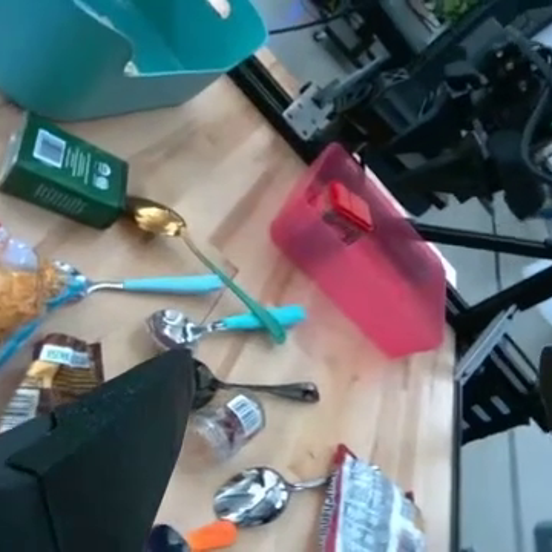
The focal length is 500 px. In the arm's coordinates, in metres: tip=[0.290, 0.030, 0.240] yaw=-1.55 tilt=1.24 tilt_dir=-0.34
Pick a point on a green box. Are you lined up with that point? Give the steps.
Green box: pixel (65, 175)
Going straight down, the gripper lands: left of the image
Error right in the image ≈ -0.053 m (measured parallel to the ground, though from here the point appears right of the landing spot)
Error up in the image ≈ 0.236 m
Image right, in the arm's axes = (cos(yaw), sin(yaw)) = (cos(-1.55), sin(-1.55)) = (0.021, -1.000)
Image up, in the arm's axes = (-sin(yaw), cos(yaw)) = (1.000, 0.021)
Move = error right × image right + error up × image up = -0.053 × (0.021, -1.000) + 0.236 × (1.000, 0.021) = (0.235, 0.058) m
New position = tip + move = (0.290, 0.030) + (0.235, 0.058) = (0.525, 0.088) m
Length of the move = √(0.235² + 0.058²) = 0.242 m
Lined up (within 0.02 m)? 0.242 ≥ 0.02, so no
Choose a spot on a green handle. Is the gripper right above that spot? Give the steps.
Green handle: pixel (273, 327)
Going straight down, the gripper lands: left of the image
Error right in the image ≈ 0.164 m
Error up in the image ≈ 0.226 m
Image right, in the arm's axes = (cos(yaw), sin(yaw)) = (cos(-1.55), sin(-1.55)) = (0.021, -1.000)
Image up, in the arm's axes = (-sin(yaw), cos(yaw)) = (1.000, 0.021)
Move = error right × image right + error up × image up = 0.164 × (0.021, -1.000) + 0.226 × (1.000, 0.021) = (0.229, -0.159) m
New position = tip + move = (0.290, 0.030) + (0.229, -0.159) = (0.519, -0.129) m
Length of the move = √(0.229² + (-0.159)²) = 0.279 m
Lined up (within 0.02 m)? 0.279 ≥ 0.02, so no
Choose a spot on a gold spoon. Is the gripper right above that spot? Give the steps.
Gold spoon: pixel (157, 220)
Going straight down, the gripper lands: left of the image
Error right in the image ≈ 0.025 m
Error up in the image ≈ 0.265 m
Image right, in the arm's axes = (cos(yaw), sin(yaw)) = (cos(-1.55), sin(-1.55)) = (0.021, -1.000)
Image up, in the arm's axes = (-sin(yaw), cos(yaw)) = (1.000, 0.021)
Move = error right × image right + error up × image up = 0.025 × (0.021, -1.000) + 0.265 × (1.000, 0.021) = (0.266, -0.019) m
New position = tip + move = (0.290, 0.030) + (0.266, -0.019) = (0.556, 0.011) m
Length of the move = √(0.266² + (-0.019)²) = 0.267 m
Lined up (within 0.02 m)? 0.267 ≥ 0.02, so no
